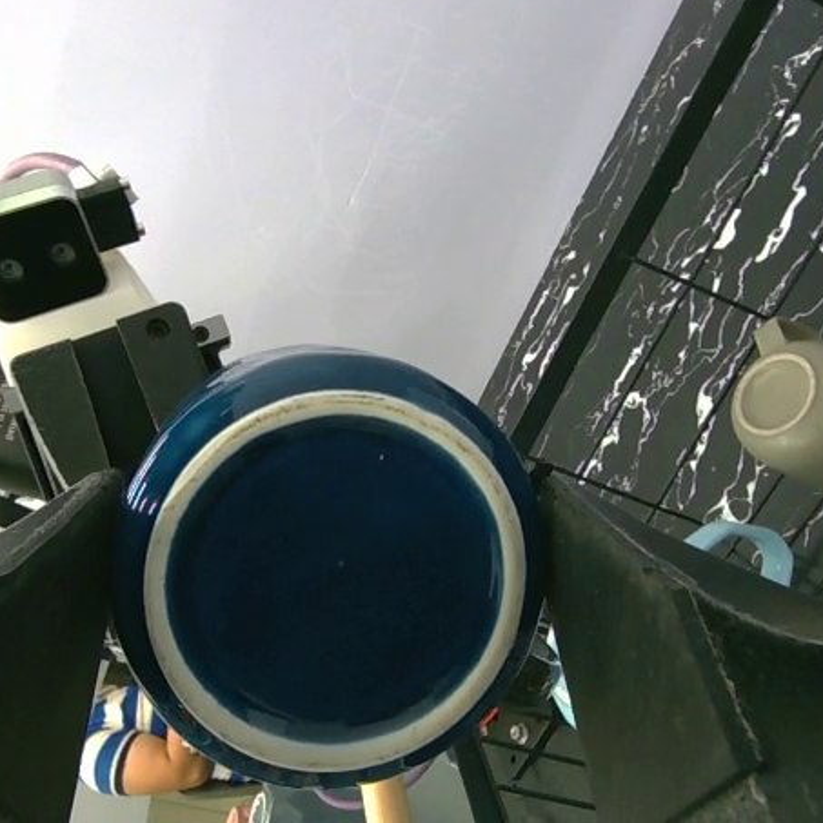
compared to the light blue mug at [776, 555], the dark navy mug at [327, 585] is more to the left in this shot.
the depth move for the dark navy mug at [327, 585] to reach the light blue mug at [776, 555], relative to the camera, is farther
